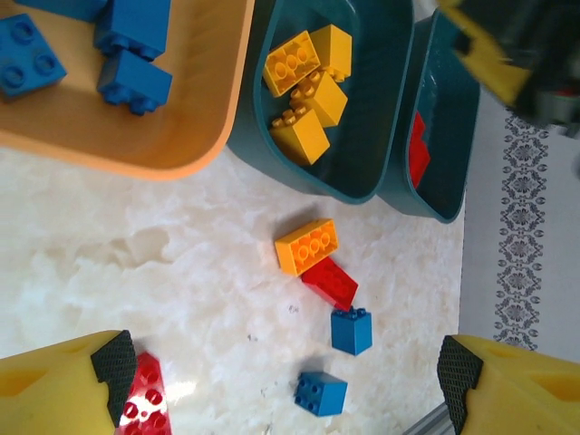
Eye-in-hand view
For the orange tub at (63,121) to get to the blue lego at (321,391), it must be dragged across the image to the right.
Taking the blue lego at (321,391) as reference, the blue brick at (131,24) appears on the left side in the photo.
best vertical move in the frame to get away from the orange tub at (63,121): down
